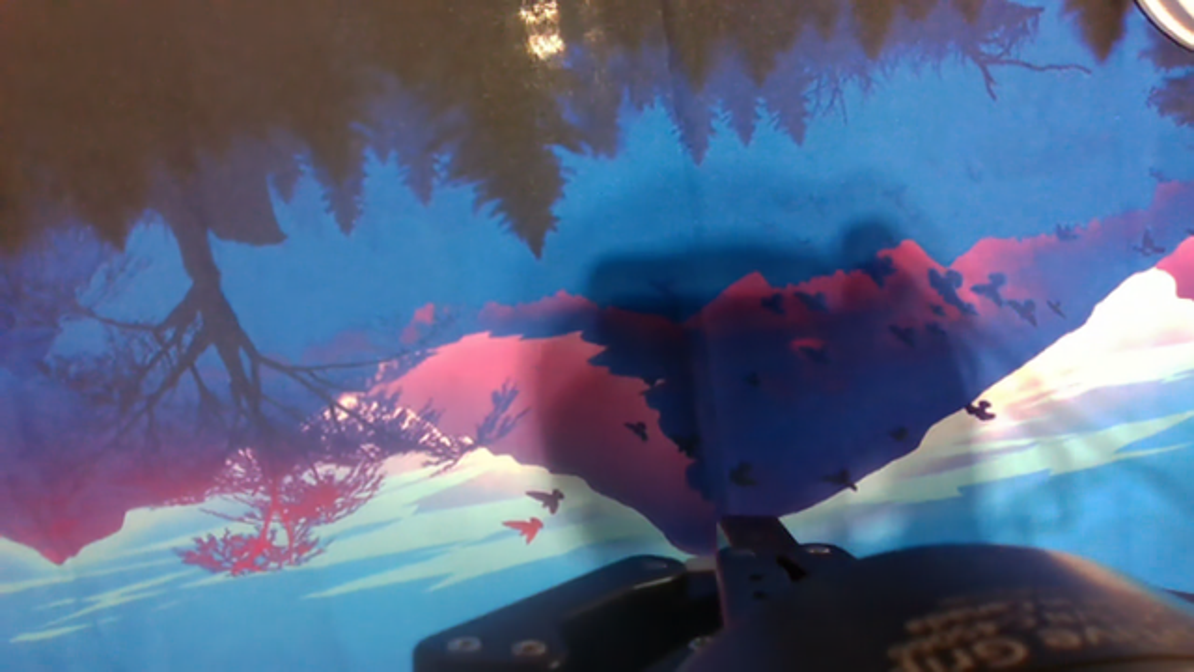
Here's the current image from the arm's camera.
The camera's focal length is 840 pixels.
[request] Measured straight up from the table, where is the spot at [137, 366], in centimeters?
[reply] Its height is 0.0 cm.
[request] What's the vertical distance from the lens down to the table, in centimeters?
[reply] The camera is at 40.7 cm.
